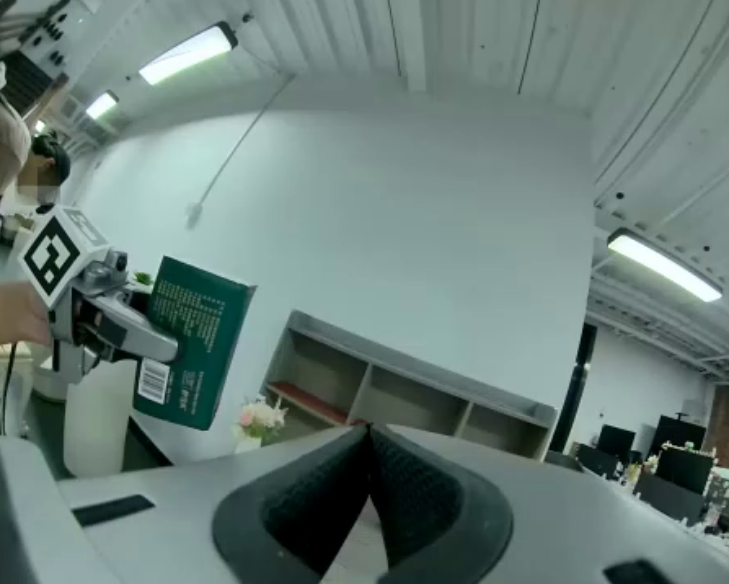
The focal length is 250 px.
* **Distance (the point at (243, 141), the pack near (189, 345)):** 69.4 in
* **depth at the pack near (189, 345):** 7.6 in
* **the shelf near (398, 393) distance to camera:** 31.8 in
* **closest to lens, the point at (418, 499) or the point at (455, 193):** the point at (418, 499)
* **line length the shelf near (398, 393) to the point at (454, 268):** 19.9 in
